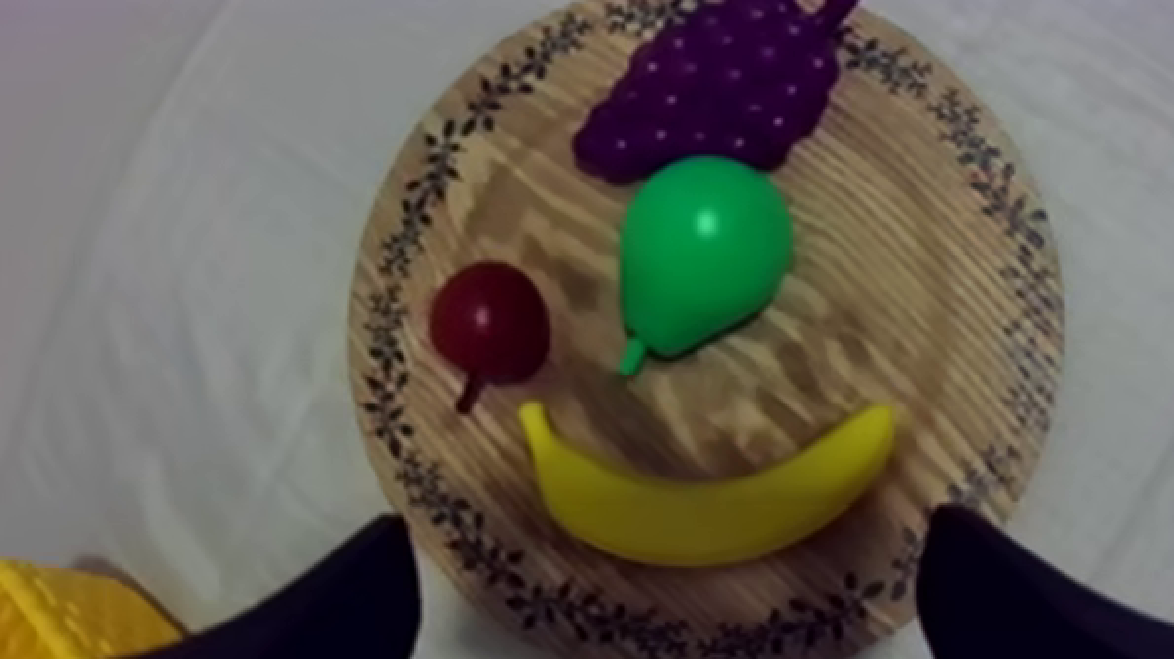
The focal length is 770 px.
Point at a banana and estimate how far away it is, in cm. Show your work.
Location: (669, 523)
Opposite edges: (538, 483), (866, 487)
Size in pixels = √((866 - 538)² + (487 - 483)²) = 328 px
True size ≈ 13.6 cm
Depth = focal length · true size / size in pixels = 770 · 13.6 / 328 = 31.9 cm
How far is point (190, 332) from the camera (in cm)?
38.7
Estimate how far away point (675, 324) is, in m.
0.29
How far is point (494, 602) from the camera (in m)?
0.33
